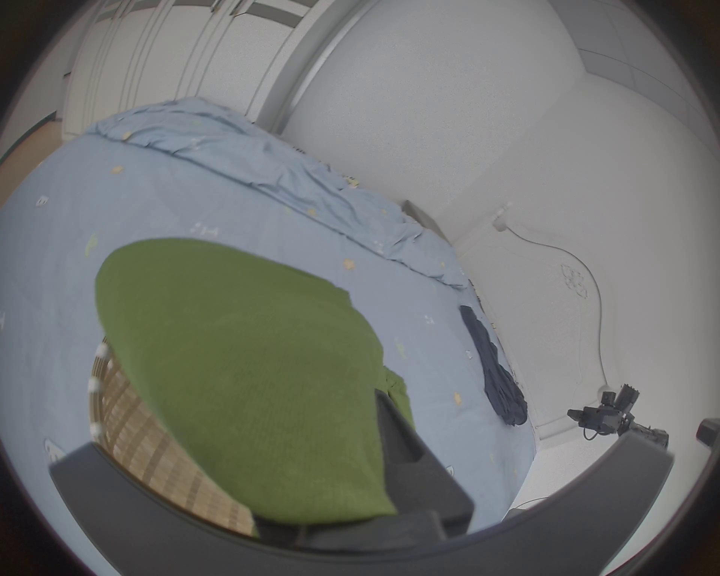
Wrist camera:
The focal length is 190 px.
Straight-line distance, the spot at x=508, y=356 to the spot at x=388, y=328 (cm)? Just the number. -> 96.8
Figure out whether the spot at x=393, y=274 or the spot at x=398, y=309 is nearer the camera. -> spot at x=398, y=309
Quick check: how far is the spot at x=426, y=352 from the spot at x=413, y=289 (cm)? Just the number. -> 22.9
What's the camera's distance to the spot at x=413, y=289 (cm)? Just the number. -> 63.3
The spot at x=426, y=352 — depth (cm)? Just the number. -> 47.3
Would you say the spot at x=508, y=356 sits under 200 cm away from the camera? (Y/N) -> Y.
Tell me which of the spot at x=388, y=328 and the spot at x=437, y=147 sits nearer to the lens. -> spot at x=388, y=328
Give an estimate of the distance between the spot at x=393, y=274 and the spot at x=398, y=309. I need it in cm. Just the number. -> 14.1
